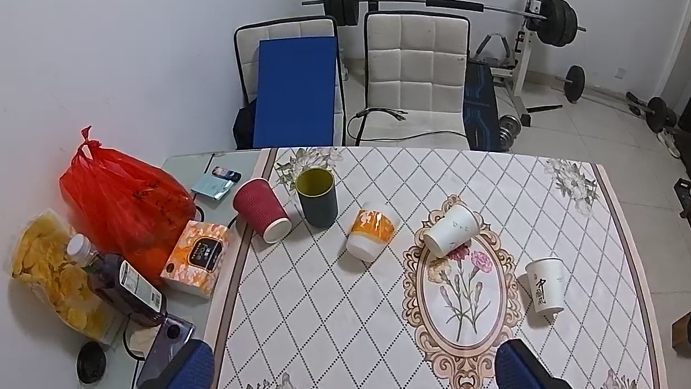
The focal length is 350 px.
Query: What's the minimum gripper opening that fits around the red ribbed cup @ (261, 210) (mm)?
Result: That'd be about 72mm.
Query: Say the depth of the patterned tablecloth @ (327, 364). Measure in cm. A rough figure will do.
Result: Approximately 52cm.
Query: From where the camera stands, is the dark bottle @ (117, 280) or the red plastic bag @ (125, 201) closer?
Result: The dark bottle sits closer.
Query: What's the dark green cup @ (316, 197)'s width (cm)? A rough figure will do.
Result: It measures about 6cm.
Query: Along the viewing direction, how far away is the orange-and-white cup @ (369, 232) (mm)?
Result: 572mm from the camera.
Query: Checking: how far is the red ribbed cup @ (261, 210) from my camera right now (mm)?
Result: I'd estimate 614mm.
